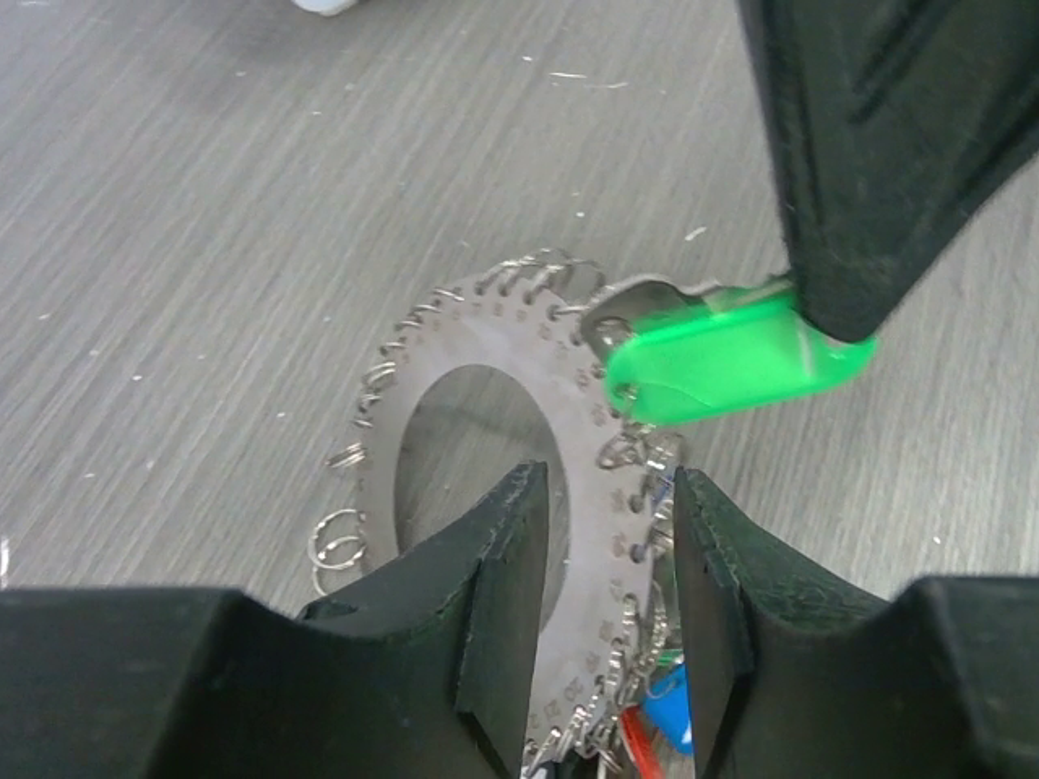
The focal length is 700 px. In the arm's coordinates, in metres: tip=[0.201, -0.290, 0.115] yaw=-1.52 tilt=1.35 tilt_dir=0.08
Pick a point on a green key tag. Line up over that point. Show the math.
Green key tag: pixel (728, 356)
Going straight down, the gripper lands at: (617, 503)
Gap right in the picture: about 0.024 m
Gap up in the picture: about 0.008 m
Picture right, in the arm's axes = (cos(yaw), sin(yaw)) = (cos(-1.52), sin(-1.52)) = (0.051, -0.999)
Picture up, in the arm's axes = (-sin(yaw), cos(yaw)) = (0.999, 0.051)
Move = gap right * picture right + gap up * picture up = 0.024 * (0.051, -0.999) + 0.008 * (0.999, 0.051) = (0.009, -0.024) m
Target = tip + move = (0.201, -0.290) + (0.009, -0.024) = (0.210, -0.314) m
Distance to move = sqrt(0.009^2 + (-0.024)^2) = 0.026 m
Lined up before the move (within 0.02 m)? 0.026 >= 0.02, so no
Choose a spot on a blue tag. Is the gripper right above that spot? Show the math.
Blue tag: pixel (664, 706)
Going straight down, the gripper lands at: (617, 503)
Gap right in the picture: about 0.006 m
Gap up in the picture: about -0.040 m
Picture right, in the arm's axes = (cos(yaw), sin(yaw)) = (cos(-1.52), sin(-1.52)) = (0.051, -0.999)
Picture up, in the arm's axes = (-sin(yaw), cos(yaw)) = (0.999, 0.051)
Move = gap right * picture right + gap up * picture up = 0.006 * (0.051, -0.999) + (-0.040) * (0.999, 0.051) = (-0.040, -0.008) m
Target = tip + move = (0.201, -0.290) + (-0.040, -0.008) = (0.161, -0.298) m
Distance to move = sqrt((-0.040)^2 + (-0.008)^2) = 0.041 m
Lined up (within 0.02 m)? 0.041 >= 0.02, so no
